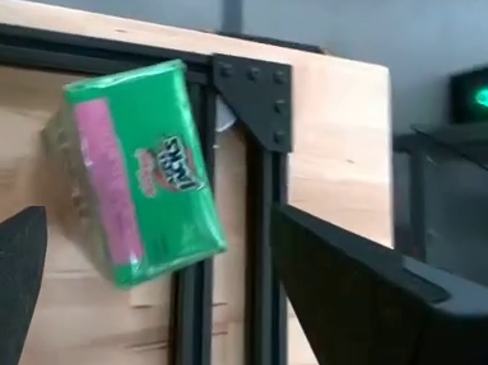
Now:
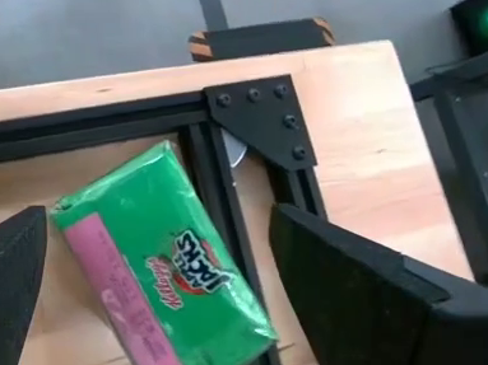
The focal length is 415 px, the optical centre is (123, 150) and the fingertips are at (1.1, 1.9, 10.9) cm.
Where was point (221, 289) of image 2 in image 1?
[190, 191]
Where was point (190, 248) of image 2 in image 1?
[175, 151]
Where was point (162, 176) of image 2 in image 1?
[167, 86]
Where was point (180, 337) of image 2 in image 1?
[146, 220]
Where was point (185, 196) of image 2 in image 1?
[181, 110]
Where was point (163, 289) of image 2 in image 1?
[143, 178]
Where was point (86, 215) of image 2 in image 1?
[96, 97]
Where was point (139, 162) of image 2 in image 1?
[150, 69]
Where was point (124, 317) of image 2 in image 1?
[105, 190]
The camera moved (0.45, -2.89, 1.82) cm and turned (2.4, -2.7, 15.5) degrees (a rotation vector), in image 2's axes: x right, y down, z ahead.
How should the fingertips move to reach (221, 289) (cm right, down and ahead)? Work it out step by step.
In image 1: (190, 191)
Lens distortion: small
With the camera's turn undone = (190, 191) rotated by (-2.4, 2.7, -15.5) degrees = (221, 187)
Disparity in y = 187 - 289 = -102 px
Pixels from centre = 187 - 150 = 37 px
Depth = (focal length * move down - pixels from centre * move ahead) / disparity = (415 * (-2.89) - 37 * 1.82) / (-102) = (-1199.35 - 67.34) / (-102) = -1266.69 / (-102) = 12.4 cm
Right of the camera = (x - centre x) * depth / focal length = (221 - 123) * 12.4 / 415 = 2.9 cm
Down from the camera = (y - centre y) * depth / focal length = (289 - 150) * 12.4 / 415 = 4.2 cm
From the fingertips = (right, down, depth) - fingertips = (2.9, 4.2, 12.4) - (1.1, 1.9, 10.9) = (1.8, 2.3, 1.5) cm
Would closing now pinch that exact spot? no
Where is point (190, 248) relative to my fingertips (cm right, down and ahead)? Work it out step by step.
In image 1: (175, 151)
Lens distortion: small
With the camera's turn undone = (175, 151) rotated by (-2.4, 2.7, -15.5) degrees = (195, 152)
Disparity in y = 152 - 248 = -96 px
Pixels from centre = 152 - 150 = 2 px
Depth = (focal length * move down - pixels from centre * move ahead) / disparity = (415 * (-2.89) - 2 * 1.82) / (-96) = (-1199.35 - 3.64) / (-96) = -1202.99 / (-96) = 12.5 cm
Right of the camera = (x - centre x) * depth / focal length = (190 - 123) * 12.5 / 415 = 2.0 cm
Down from the camera = (y - centre y) * depth / focal length = (248 - 150) * 12.5 / 415 = 3.0 cm
From the fingertips = (right, down, depth) - fingertips = (2.0, 3.0, 12.5) - (1.1, 1.9, 10.9) = (0.9, 1.1, 1.6) cm
Would closing now pinch that exact spot? maybe
